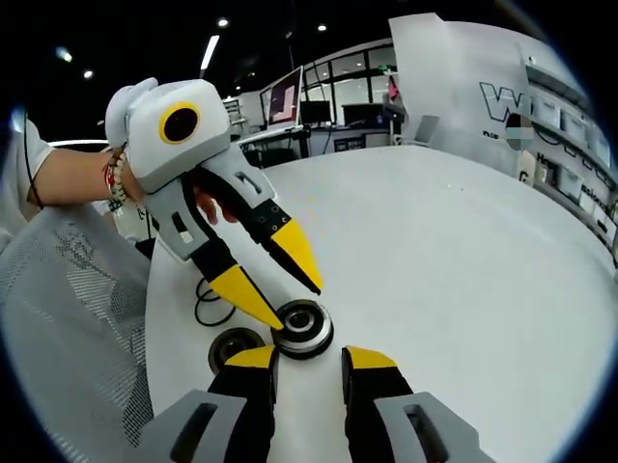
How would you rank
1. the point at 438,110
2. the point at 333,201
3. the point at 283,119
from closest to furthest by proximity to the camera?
the point at 333,201, the point at 283,119, the point at 438,110

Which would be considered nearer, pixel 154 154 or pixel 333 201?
pixel 154 154

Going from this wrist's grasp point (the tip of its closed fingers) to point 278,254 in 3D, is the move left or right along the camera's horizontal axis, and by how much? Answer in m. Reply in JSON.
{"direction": "left", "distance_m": 0.025}

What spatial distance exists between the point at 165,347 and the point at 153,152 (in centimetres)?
15.6

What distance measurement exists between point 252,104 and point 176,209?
18.017ft

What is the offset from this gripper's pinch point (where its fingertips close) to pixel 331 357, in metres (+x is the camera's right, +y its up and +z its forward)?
(0.010, -0.013, 0.000)

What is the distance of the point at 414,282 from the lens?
0.17 metres

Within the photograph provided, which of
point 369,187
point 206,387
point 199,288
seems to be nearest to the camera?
point 206,387

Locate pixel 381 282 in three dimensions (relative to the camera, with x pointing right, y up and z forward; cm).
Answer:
(6.4, -3.1, 17.7)

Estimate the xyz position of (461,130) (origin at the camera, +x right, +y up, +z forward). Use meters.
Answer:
(1.563, 1.229, 1.428)

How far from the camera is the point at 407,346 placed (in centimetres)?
12.2

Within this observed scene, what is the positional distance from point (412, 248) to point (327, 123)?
9.435 feet

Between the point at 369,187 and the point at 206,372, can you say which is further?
the point at 369,187

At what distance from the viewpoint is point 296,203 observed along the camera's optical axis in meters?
0.34

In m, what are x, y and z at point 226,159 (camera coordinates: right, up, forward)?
(-0.065, 0.068, 0.136)

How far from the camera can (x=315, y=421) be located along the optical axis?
89 millimetres

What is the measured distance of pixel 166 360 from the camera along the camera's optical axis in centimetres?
12.0

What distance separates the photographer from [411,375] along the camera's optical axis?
0.10 metres

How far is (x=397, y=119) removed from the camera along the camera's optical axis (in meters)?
1.90

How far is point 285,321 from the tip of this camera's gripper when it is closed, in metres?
0.03

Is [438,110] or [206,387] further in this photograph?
[438,110]

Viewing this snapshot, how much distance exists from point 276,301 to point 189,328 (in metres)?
0.09

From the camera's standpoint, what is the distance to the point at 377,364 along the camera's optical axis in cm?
8.0

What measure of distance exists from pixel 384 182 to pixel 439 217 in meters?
0.17

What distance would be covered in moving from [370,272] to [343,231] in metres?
0.08

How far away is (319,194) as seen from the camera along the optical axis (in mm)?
360

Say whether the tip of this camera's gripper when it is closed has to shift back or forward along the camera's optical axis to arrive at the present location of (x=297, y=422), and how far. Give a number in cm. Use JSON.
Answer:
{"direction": "back", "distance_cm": 3.7}
